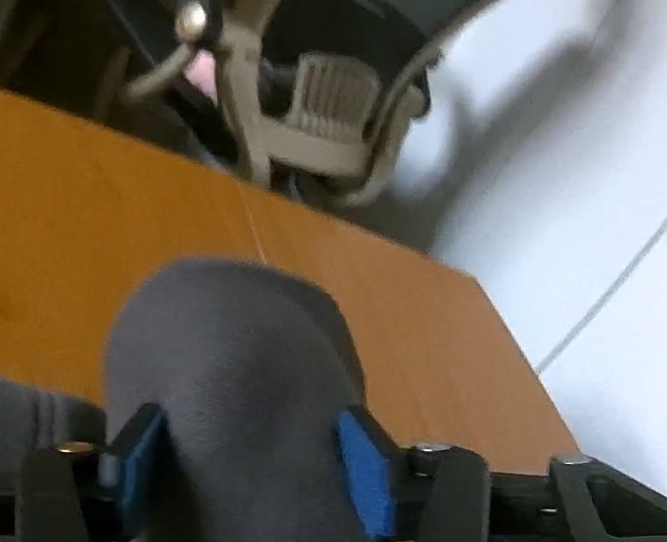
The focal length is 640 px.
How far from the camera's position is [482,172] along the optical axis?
49.20 inches

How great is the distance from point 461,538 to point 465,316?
47.1 centimetres

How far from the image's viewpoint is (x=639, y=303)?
87.5cm

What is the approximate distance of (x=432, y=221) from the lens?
1.34m

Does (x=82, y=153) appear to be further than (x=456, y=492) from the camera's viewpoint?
Yes

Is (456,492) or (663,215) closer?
(456,492)

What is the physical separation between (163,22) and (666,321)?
2.904 feet

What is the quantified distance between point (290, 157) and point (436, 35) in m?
0.38

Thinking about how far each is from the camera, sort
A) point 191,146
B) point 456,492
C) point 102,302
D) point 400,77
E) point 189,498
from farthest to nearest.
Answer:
point 400,77
point 191,146
point 102,302
point 189,498
point 456,492

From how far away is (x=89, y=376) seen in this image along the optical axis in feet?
0.84

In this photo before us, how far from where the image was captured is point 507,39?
129.1 centimetres

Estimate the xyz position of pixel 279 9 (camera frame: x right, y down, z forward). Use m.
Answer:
(-0.066, -0.354, 0.821)

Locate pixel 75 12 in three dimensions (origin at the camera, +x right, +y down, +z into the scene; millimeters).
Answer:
(-636, -659, 1439)

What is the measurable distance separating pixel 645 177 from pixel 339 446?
94.0 centimetres

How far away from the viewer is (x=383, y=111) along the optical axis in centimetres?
110.5

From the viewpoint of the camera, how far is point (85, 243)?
322mm

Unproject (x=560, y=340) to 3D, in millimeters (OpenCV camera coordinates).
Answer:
(365, 111, 982)

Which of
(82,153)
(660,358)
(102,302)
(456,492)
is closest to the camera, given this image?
(456,492)

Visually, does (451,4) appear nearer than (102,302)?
No

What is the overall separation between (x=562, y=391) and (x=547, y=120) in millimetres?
499

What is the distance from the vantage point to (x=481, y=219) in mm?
1217

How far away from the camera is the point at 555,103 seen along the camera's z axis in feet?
3.68

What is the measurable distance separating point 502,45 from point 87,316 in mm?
1233
